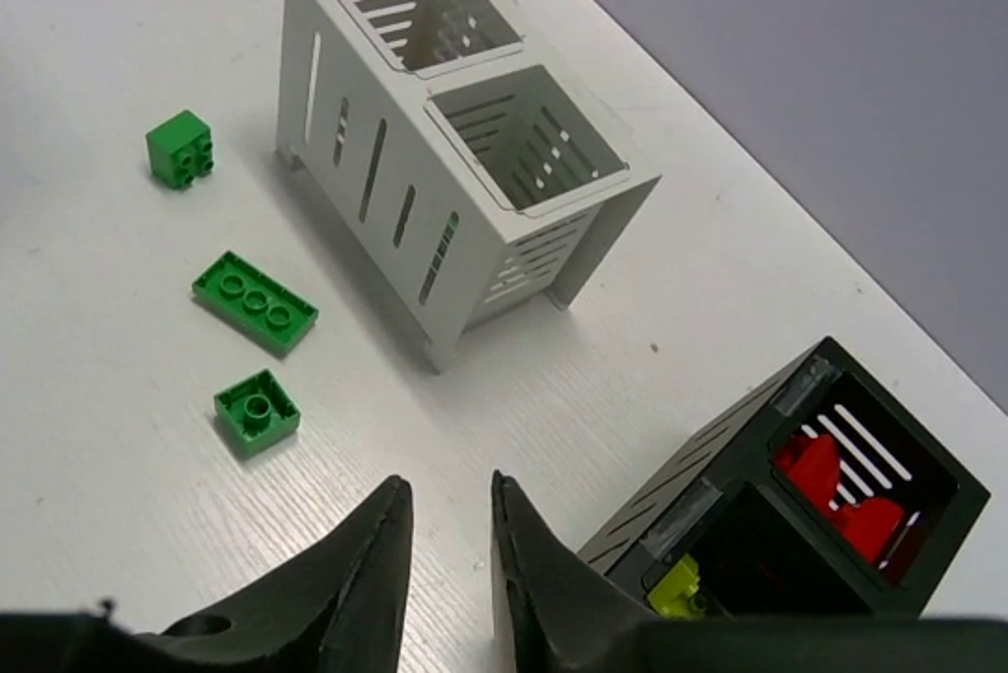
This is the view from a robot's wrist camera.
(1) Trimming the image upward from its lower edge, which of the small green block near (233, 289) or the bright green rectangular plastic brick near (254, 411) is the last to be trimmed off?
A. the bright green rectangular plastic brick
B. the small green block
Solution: B
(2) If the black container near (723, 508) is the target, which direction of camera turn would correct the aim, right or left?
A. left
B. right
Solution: B
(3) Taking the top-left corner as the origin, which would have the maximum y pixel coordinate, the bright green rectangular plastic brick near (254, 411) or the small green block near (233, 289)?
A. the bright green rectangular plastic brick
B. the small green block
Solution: A
